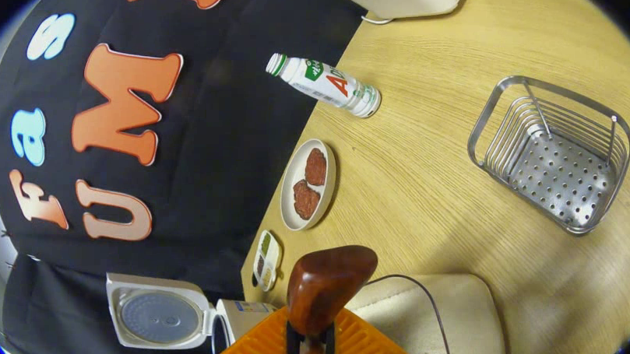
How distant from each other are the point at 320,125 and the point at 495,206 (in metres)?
0.438

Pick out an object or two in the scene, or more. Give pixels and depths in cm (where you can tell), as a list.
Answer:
- cooker (162, 315): 36.8 cm
- cream-coloured container (438, 323)
- brown wooden spoon (325, 284): 7.9 cm
- metal chopstick holder (551, 159)
- small dish (267, 259): 62.5 cm

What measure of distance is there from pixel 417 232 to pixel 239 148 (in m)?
0.555

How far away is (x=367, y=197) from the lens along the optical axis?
14.27 inches

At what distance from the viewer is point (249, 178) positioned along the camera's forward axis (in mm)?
737

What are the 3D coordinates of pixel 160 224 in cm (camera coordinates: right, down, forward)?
(-50.6, 16.8, 69.1)

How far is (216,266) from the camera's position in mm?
853

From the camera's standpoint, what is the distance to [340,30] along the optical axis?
57.0cm

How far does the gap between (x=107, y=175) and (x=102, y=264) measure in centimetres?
43.3

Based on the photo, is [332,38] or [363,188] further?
[332,38]

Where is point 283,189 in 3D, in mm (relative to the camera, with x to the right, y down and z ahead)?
(-74, 33, 587)

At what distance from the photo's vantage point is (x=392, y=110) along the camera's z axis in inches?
13.97

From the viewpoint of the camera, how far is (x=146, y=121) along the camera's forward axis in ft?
1.778

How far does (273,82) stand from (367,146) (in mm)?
370

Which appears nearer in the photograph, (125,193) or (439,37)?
(439,37)

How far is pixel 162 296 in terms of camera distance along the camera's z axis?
1.205 ft

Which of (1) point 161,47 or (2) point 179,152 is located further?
(2) point 179,152

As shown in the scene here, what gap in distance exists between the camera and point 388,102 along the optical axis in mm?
366
